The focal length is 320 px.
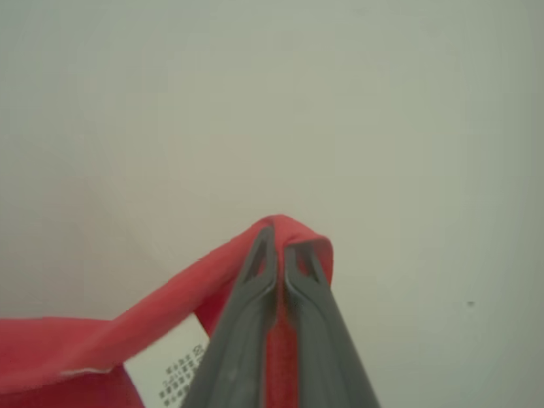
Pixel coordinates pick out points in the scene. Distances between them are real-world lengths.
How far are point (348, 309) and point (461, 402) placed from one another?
0.546ft

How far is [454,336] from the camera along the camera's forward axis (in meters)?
0.318

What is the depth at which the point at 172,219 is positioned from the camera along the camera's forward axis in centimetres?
33.3

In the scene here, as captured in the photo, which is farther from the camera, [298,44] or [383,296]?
[298,44]

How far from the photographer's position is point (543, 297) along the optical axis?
314mm

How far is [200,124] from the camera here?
339 millimetres

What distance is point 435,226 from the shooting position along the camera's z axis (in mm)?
328

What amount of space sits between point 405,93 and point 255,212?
20.6cm

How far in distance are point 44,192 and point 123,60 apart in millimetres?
160

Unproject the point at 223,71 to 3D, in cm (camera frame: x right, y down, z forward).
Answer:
(-5.3, -14.4, 36.2)

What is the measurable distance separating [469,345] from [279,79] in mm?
353

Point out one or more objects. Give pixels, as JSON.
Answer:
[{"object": "garment", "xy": [5, 353]}, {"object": "white printed label", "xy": [181, 375]}]

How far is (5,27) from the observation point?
35.3 centimetres

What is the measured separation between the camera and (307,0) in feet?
1.191

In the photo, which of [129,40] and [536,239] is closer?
[536,239]

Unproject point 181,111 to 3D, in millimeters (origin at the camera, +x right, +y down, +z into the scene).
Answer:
(-92, -94, 341)

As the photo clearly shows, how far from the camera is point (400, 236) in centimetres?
32.6
